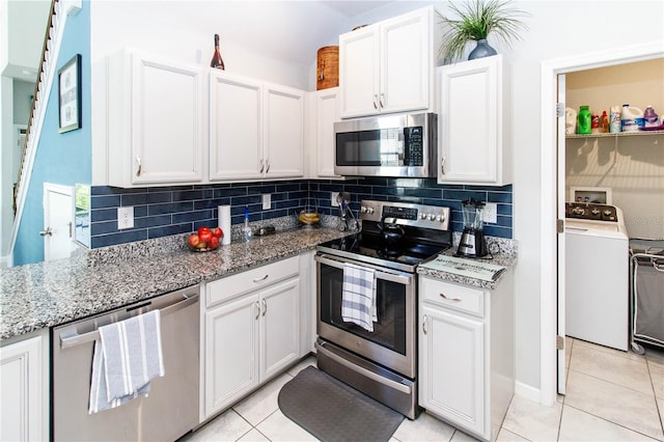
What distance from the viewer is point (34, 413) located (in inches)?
51.9

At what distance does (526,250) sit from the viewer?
7.26 ft

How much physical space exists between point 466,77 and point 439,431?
1977 millimetres

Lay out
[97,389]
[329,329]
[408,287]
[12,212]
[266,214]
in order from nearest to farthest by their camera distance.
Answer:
[97,389], [408,287], [329,329], [266,214], [12,212]

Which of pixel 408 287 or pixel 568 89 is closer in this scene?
pixel 408 287

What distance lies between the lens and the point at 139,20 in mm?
2141

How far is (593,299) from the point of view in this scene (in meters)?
2.90

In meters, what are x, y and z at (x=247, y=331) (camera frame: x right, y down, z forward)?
(-0.49, 0.65, 2.13)

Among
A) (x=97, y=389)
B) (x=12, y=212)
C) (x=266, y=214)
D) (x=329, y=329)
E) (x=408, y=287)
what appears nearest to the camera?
(x=97, y=389)

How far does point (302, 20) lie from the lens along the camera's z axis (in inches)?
110

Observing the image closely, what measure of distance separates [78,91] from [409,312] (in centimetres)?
228

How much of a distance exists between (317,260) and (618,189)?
114 inches

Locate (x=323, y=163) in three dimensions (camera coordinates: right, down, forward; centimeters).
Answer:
(-7, -46, 290)

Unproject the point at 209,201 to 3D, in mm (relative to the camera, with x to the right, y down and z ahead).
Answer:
(-883, -138, 2611)

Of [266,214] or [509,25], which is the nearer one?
[509,25]

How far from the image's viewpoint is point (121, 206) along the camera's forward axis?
215 cm

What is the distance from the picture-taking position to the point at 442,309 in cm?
194

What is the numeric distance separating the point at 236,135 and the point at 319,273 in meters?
1.09

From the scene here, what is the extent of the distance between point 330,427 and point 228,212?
4.96ft

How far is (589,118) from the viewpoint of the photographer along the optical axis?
3.21 m

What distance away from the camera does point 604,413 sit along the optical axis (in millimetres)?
2102

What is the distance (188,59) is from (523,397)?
305 centimetres

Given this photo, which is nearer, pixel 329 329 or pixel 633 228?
pixel 329 329
